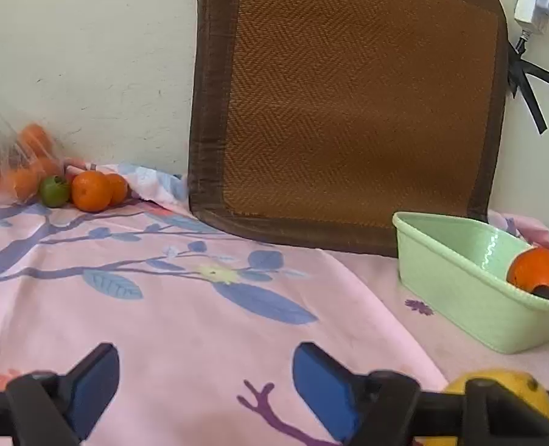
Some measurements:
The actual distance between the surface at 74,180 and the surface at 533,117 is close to 23.7in.
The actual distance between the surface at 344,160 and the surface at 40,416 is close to 18.0in.
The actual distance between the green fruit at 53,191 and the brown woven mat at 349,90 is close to 12.5in.
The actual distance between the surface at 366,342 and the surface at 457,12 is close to 16.1in.
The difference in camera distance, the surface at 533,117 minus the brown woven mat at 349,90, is 3.8in.
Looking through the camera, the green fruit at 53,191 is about 14.3in away.
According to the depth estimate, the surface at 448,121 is 20.1in from the camera.
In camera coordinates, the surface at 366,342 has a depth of 10.8in.
